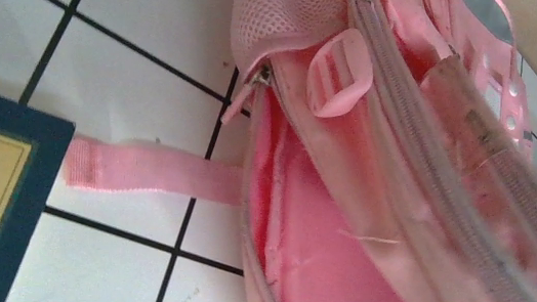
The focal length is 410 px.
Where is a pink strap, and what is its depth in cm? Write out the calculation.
Pixel: (149, 169)
Endpoints: (150, 190), (155, 144)
Apparent size = √((155 - 150)² + (190 - 144)²) = 46 px
True size ≈ 2.6 cm
Distance from the camera = focal length × true size / apparent size = 410 × 2.6 / 46 = 23.2 cm
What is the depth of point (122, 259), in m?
0.21
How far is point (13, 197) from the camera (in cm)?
17.3
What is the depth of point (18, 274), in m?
0.19
